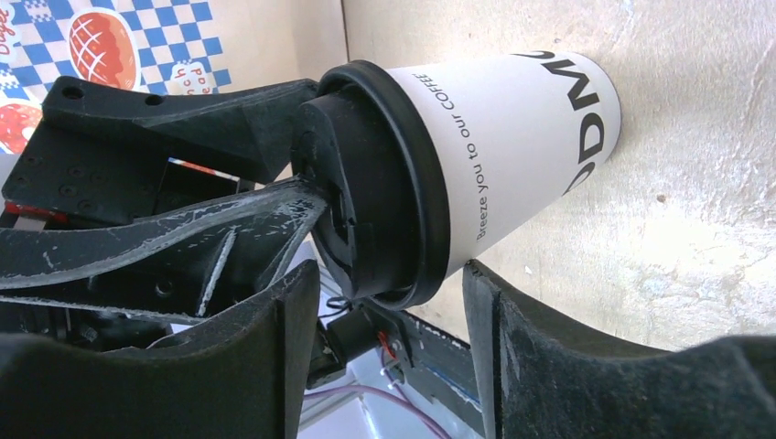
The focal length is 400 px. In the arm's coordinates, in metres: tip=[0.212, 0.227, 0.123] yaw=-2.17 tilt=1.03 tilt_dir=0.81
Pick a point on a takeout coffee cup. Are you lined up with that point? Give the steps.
Takeout coffee cup: at (513, 146)
Going straight down, the gripper lands at: (589, 173)
Offset right in the image: about 0.009 m, after correcting for the viewing angle (in raw pixels, the point is left of the landing spot)
Offset up in the image: about 0.044 m
Image right, in the arm's axes = (cos(yaw), sin(yaw)) = (cos(-2.17), sin(-2.17)) = (-0.564, -0.826)
Image up, in the arm's axes = (-sin(yaw), cos(yaw)) = (0.826, -0.564)
Move = offset right * image right + offset up * image up = 0.009 * (-0.564, -0.826) + 0.044 * (0.826, -0.564) = (0.031, -0.032) m
Target = tip + move = (0.212, 0.227) + (0.031, -0.032) = (0.243, 0.195) m
Distance to move = sqrt(0.031^2 + (-0.032)^2) = 0.045 m
Lined up (within 0.02 m)? 0.045 >= 0.02, so no
